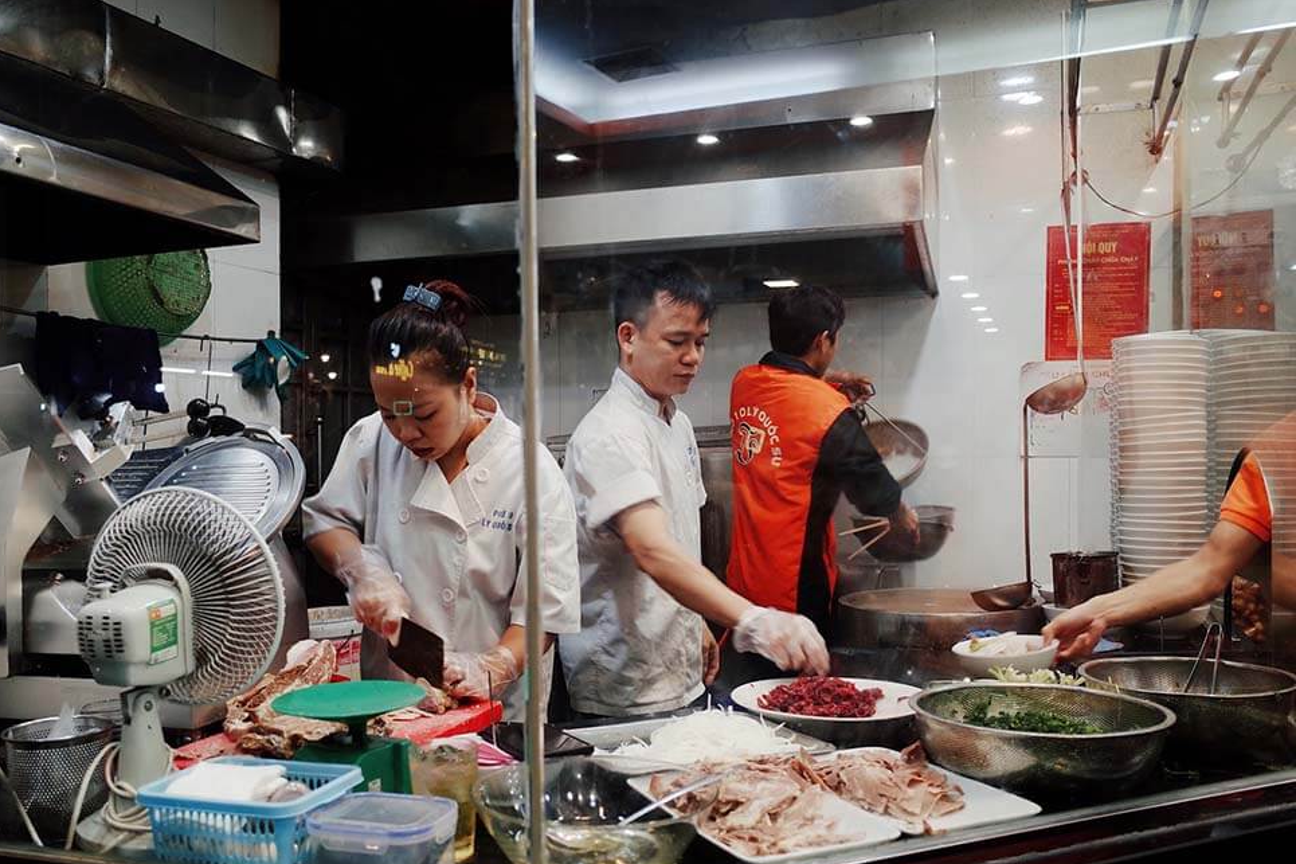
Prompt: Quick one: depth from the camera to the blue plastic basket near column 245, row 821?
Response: 150.3cm

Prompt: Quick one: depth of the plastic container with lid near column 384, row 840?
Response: 146.1cm

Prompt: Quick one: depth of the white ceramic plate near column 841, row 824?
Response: 158.3cm

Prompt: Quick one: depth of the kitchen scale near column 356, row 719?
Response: 161.7cm

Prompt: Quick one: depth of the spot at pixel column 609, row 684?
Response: 206.1cm

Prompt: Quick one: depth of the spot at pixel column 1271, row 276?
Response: 233.6cm

